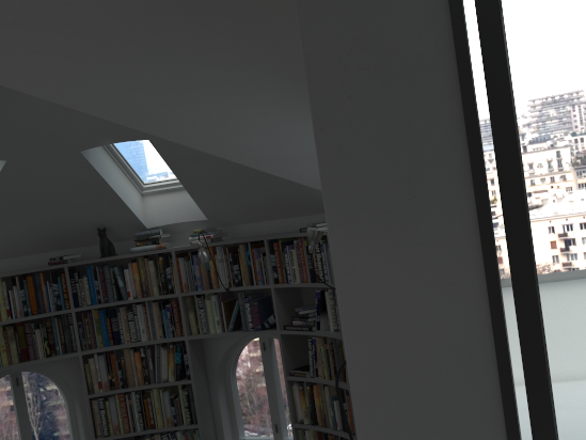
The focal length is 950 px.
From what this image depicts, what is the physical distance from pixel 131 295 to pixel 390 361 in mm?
5132

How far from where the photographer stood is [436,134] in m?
3.24

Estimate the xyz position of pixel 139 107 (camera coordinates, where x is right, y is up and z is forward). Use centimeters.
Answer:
(-69, 51, 427)

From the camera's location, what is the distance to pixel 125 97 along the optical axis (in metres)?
4.18

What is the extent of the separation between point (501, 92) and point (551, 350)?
4238 mm

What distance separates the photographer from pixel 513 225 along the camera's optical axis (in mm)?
3223

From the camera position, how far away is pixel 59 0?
137 inches

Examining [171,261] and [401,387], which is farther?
[171,261]

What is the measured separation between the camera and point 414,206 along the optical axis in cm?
327

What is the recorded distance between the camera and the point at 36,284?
801 cm

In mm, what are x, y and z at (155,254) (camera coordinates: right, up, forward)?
(-1197, -302, 8197)

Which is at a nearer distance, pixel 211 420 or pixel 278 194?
pixel 278 194

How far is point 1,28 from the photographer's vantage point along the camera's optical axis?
3.64 meters

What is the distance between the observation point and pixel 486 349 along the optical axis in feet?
10.6

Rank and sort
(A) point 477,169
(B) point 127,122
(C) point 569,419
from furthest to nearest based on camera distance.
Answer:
(C) point 569,419, (B) point 127,122, (A) point 477,169

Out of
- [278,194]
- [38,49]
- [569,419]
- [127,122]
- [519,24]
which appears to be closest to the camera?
[38,49]

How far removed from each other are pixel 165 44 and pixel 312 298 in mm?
4237

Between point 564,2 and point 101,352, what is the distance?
46.2 feet

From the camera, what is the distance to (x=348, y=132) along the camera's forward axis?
331 cm

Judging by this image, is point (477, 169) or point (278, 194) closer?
point (477, 169)

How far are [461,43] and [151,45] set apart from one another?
1.28m

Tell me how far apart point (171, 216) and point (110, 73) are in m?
4.33

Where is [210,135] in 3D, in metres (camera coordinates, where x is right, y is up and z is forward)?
(-0.39, 0.41, 4.55)
